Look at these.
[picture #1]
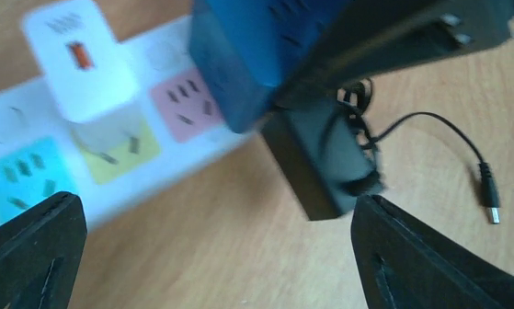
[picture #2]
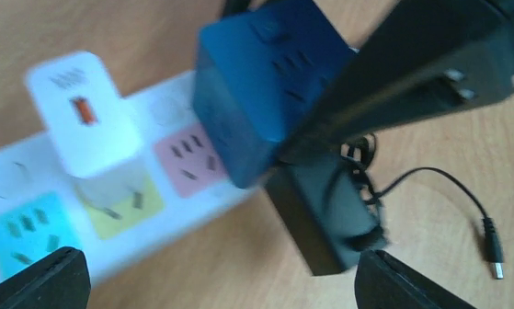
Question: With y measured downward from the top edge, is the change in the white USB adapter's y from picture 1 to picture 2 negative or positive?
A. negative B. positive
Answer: B

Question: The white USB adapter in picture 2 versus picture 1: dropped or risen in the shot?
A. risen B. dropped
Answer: B

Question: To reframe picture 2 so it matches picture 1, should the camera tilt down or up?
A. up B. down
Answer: B

